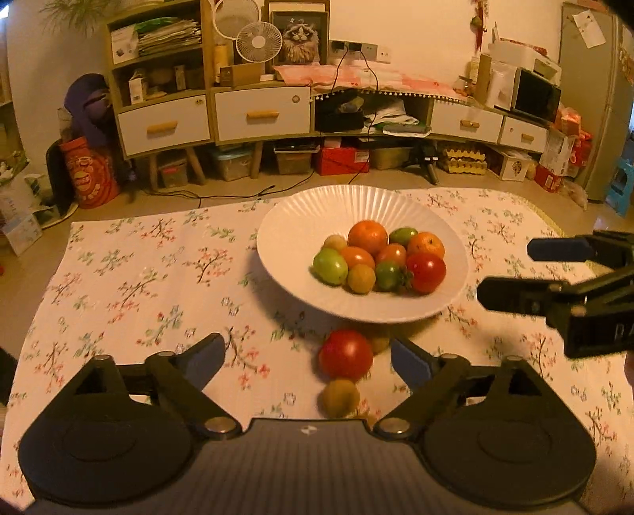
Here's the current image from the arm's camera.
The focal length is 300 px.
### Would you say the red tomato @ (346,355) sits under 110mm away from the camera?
no

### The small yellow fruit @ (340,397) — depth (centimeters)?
about 18.5cm

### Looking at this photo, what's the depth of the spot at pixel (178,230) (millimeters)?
about 348mm

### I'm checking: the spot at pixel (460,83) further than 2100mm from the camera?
no

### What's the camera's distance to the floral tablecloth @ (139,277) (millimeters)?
about 285mm

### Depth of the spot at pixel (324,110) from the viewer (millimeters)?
about 1012mm

